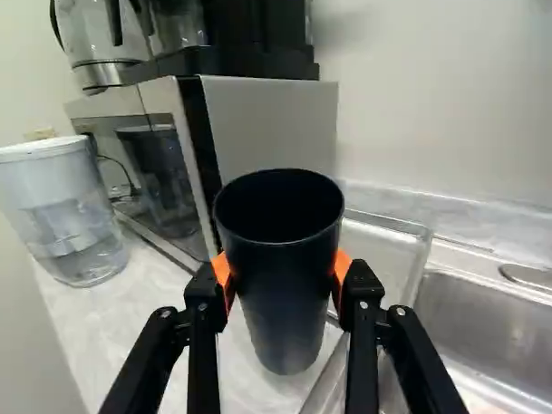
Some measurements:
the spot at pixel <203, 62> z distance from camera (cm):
27.0
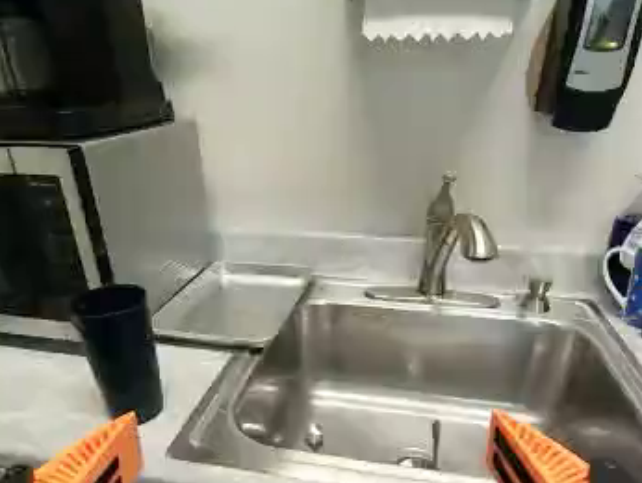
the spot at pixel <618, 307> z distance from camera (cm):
82.9
